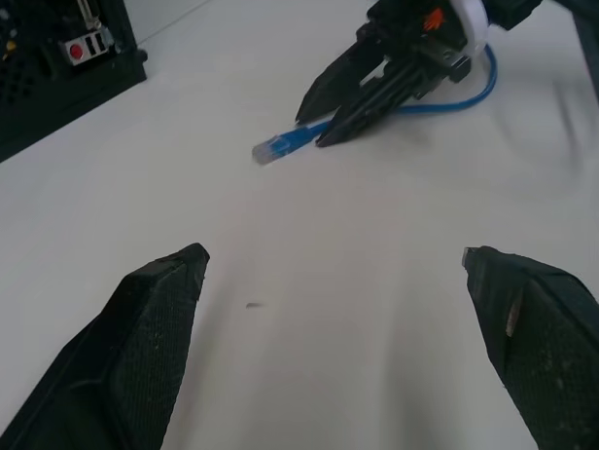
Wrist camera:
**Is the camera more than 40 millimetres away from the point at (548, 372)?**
yep

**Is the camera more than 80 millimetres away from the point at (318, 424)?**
yep

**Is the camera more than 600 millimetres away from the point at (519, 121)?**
nope

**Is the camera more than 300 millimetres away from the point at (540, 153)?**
nope

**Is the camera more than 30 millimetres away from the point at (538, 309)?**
yep

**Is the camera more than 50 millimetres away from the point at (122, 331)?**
yep

